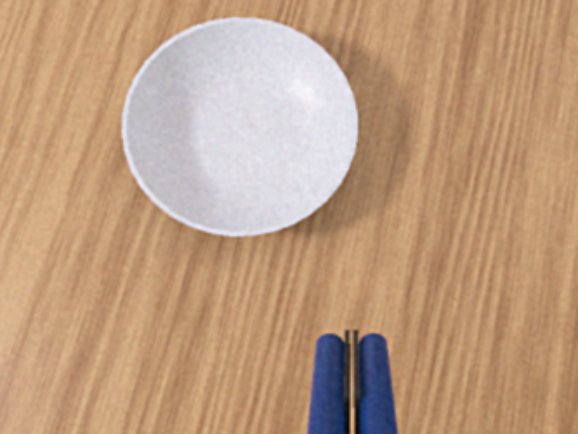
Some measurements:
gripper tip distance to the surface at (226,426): 27.3 cm
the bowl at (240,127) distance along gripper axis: 30.5 cm
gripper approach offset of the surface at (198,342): 21.7 cm
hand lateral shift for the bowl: left: 8.2 cm
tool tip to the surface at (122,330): 29.7 cm
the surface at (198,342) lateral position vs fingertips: left: 10.5 cm
